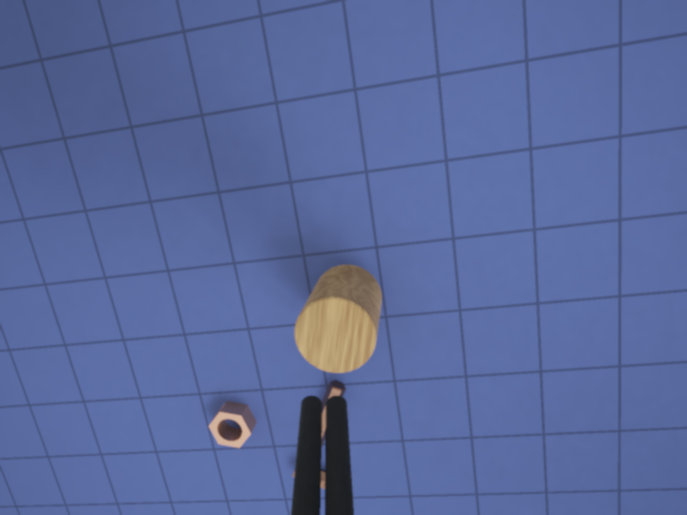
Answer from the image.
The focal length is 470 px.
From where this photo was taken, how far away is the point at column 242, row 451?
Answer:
21.1 centimetres.
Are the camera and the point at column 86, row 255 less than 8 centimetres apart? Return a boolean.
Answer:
False
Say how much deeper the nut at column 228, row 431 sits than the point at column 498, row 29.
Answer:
5.3 centimetres.
